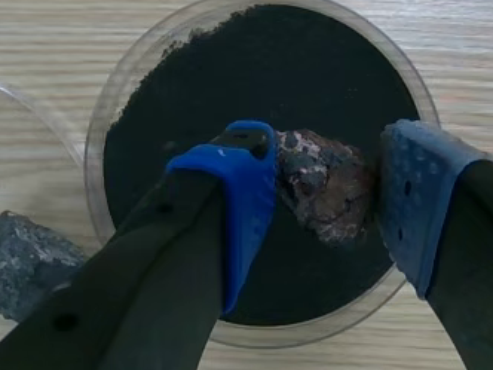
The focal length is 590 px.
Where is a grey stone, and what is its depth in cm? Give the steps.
Location: (24, 263)
Edge pixels: (1, 315), (45, 228)
Size in pixels = √((45 − 1)² + (315 − 228)²) = 97 px
Physical size ≈ 2.3 cm
Depth = focal length × physical size ÷ size in pixels = 590 × 2.3 ÷ 97 = 14.0 cm
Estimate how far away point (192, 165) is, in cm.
11.9
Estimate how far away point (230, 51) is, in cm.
15.9
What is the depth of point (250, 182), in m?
0.127
